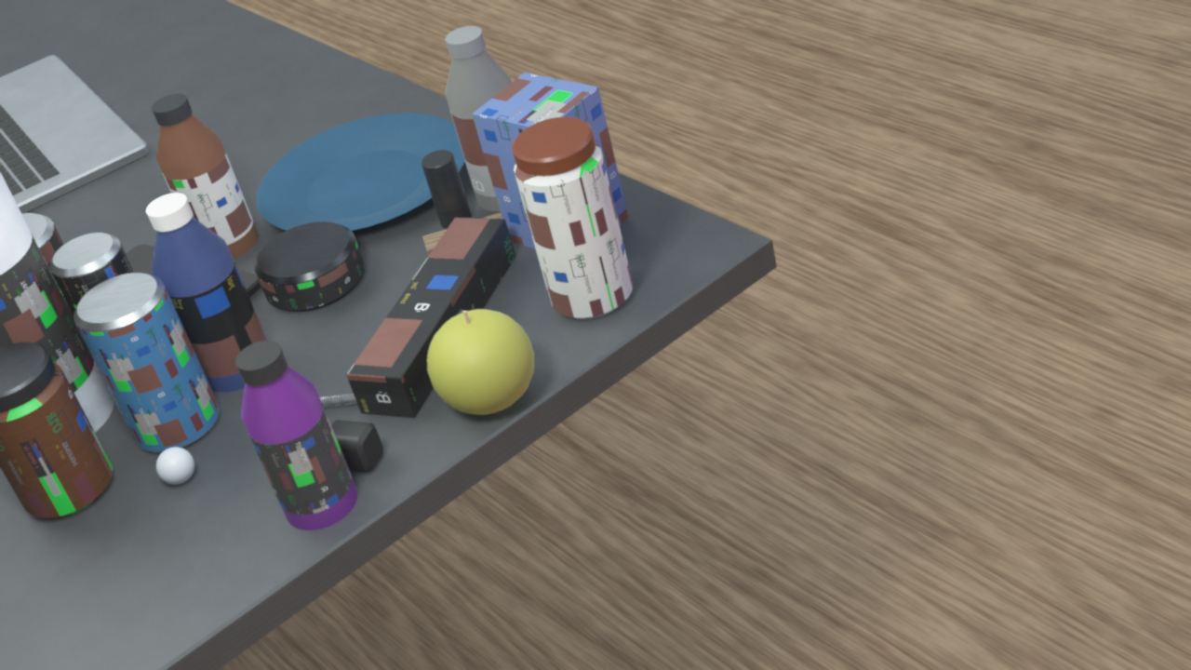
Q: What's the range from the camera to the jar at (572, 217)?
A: 1.14 m
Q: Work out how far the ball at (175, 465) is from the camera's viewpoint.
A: 1.13 m
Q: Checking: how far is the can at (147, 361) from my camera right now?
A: 1.12 m
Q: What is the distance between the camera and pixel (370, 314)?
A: 1.26 m
